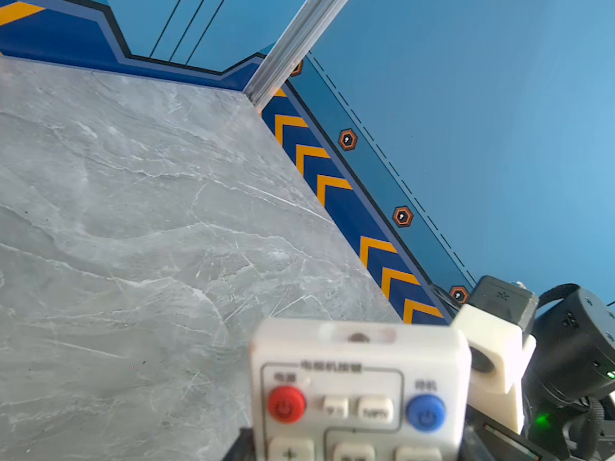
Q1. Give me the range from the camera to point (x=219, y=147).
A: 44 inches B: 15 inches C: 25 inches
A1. C

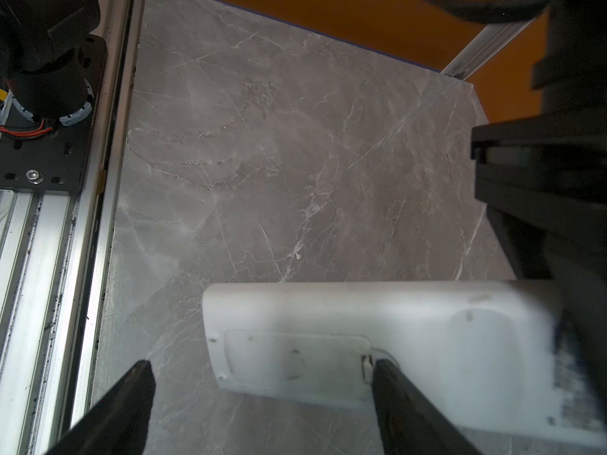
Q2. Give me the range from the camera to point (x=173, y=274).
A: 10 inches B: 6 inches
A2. A

